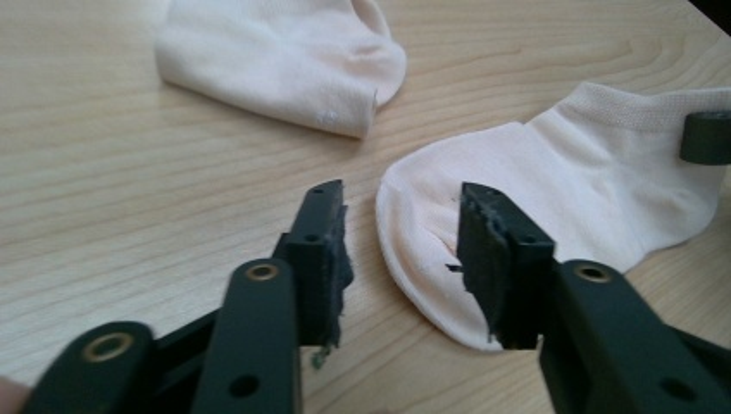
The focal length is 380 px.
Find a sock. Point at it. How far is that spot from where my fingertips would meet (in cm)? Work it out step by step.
Where the fingertips would meet: pixel (397, 232), depth ≈ 11.4 cm
Sock: pixel (297, 59), depth ≈ 14.9 cm
Ahead = object depth - fingertip depth = 14.9 - 11.4 = 3.5 cm
Right of the fingertips ≈ -3.7 cm
Down from the fingertips ≈ -6.7 cm
Distance = sqrt(ahead^2 + right^2 + down^2) = sqrt(3.5^2 + (-3.7)^2 + (-6.7)^2) = 8.4 cm
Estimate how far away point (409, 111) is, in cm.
17.6
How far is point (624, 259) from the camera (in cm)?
16.6
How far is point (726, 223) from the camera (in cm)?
21.0
